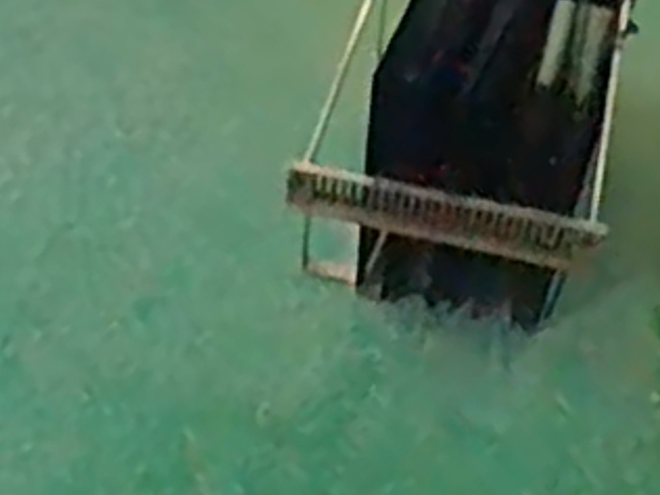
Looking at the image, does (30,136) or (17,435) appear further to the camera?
(30,136)

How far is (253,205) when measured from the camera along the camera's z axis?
2.042 meters

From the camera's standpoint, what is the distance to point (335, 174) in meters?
1.757

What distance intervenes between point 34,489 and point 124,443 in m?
0.135

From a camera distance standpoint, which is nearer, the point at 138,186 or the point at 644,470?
the point at 644,470

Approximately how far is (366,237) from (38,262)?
51.2 centimetres

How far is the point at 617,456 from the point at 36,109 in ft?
3.772

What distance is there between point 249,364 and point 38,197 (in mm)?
484

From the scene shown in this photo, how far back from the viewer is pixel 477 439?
1751 millimetres

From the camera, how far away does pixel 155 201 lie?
6.814ft

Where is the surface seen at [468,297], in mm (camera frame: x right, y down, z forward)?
(206, 74, 1905)

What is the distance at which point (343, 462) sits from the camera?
173.7cm

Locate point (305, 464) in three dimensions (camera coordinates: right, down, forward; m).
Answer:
(-0.032, 0.293, 1.731)

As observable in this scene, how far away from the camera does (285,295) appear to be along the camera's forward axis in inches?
75.65

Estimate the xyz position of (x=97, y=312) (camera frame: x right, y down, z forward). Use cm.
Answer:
(-34.8, 9.7, 194.3)

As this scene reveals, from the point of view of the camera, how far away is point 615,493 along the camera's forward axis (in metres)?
1.685

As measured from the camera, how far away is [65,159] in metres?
2.134

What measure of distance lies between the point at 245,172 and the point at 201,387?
42.8 cm

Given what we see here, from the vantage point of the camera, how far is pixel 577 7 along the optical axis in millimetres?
1927

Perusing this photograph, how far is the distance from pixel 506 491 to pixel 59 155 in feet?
3.087
